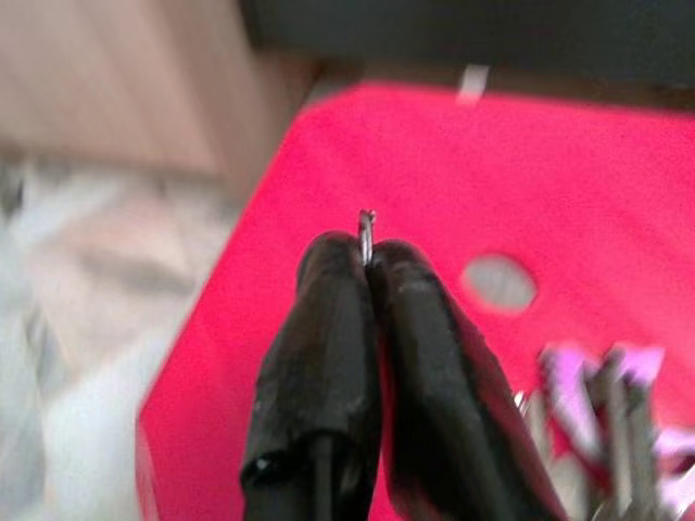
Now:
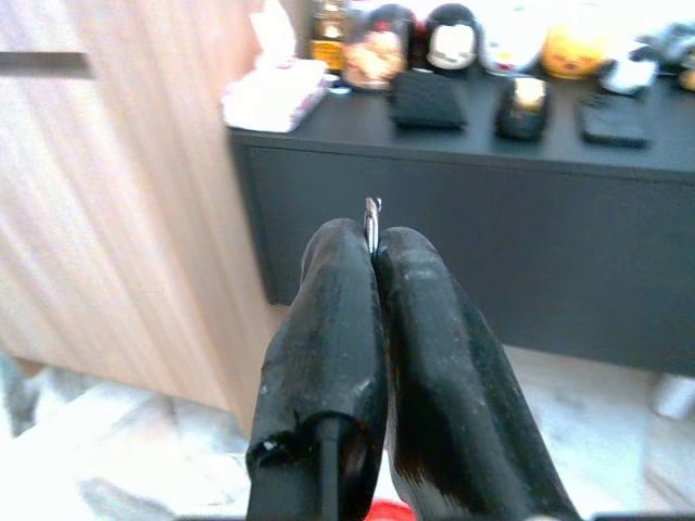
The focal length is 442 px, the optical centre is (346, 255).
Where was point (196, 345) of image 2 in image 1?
[163, 76]
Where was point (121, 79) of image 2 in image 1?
out of view
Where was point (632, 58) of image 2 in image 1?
out of view
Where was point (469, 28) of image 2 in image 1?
out of view
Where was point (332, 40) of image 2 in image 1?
out of view
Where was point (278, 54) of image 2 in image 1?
out of view
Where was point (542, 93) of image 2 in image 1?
out of view
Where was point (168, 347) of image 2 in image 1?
[135, 88]
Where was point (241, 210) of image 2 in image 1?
out of view
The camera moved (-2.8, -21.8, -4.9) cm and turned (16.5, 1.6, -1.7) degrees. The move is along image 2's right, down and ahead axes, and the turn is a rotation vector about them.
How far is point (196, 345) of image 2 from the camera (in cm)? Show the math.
Match in image 1: (163, 76)
Lens distortion: small
Corrected for the turn = (163, 76) rotated by (-16.5, -1.6, 1.7) degrees = (165, 206)
Disparity in y = 206 − 345 = -139 px
Pixels from centre = 206 − 255 = -49 px
Depth = (focal length × move down − pixels from centre × move ahead) / disparity = (442 × (-21.8) − (-49) × (-4.9)) / (-139) = (-9635.6 − 240.1) / (-139) = -9875.7 / (-139) = 71.0 cm
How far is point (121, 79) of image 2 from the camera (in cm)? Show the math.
Match in image 1: out of view, so can't triangulate
Depth ≈ 45.4 cm
